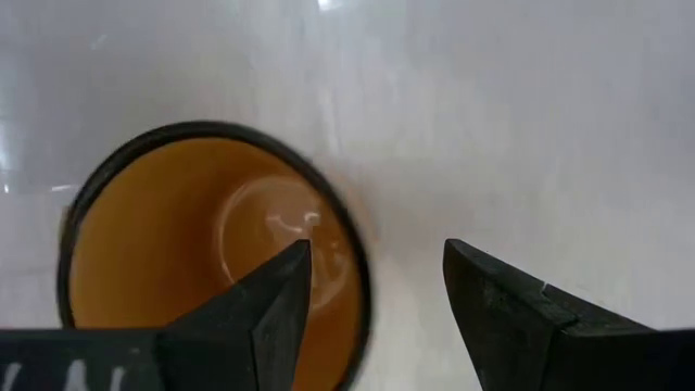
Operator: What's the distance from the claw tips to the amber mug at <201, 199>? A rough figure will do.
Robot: 0.11 m.
